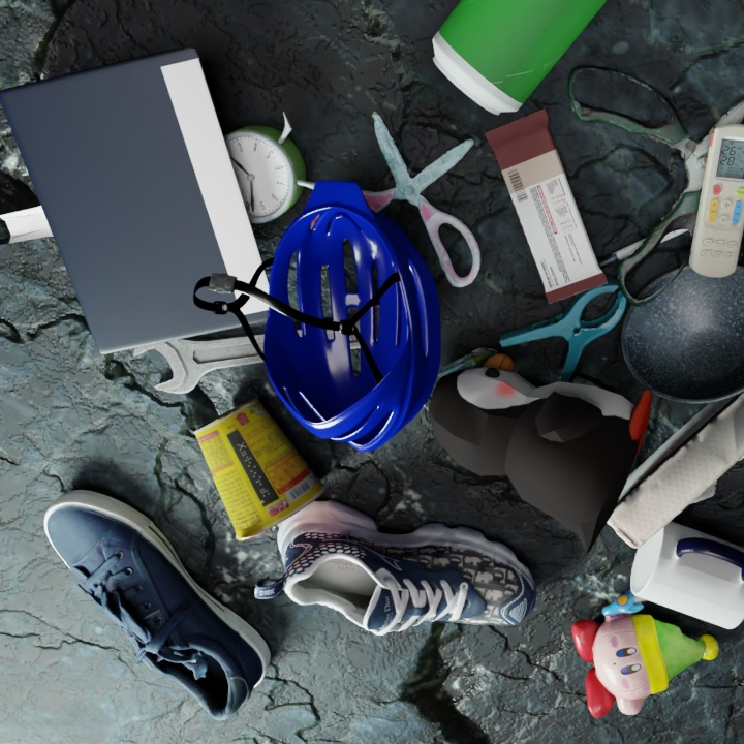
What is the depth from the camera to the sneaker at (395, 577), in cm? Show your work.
Edges: (278, 550), (535, 602)
True span across the line of sight ≈ 25.5 cm
Apparent span = √((535 - 278)² + (602 - 550)²) = 262 px
Focal length ≈ 950 px
Depth = focal length × true span / apparent span = 950 × 25.5 / 262 = 92.5 cm
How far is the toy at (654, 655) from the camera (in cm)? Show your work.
Edges: (592, 717), (709, 634)
True span across the line of sight ≈ 14.5 cm
Apparent span = √((709 - 592)² + (717 - 634)²) = 143 px
Depth = focal length × true span / apparent span = 950 × 14.5 / 143 = 96.3 cm
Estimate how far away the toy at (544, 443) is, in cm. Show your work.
Edges: (437, 381), (618, 499)
True span across the line of sight ≈ 18.7 cm
Apparent span = √((618 - 437)² + (499 - 381)²) = 216 px
Depth = focal length × true span / apparent span = 950 × 18.7 / 216 = 82.2 cm
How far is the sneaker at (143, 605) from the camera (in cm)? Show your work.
Edges: (57, 498), (248, 698)
True span across the line of sight ≈ 28.4 cm
Apparent span = √((248 - 57)² + (698 - 498)²) = 277 px
Depth = focal length × true span / apparent span = 950 × 28.4 / 277 = 97.4 cm
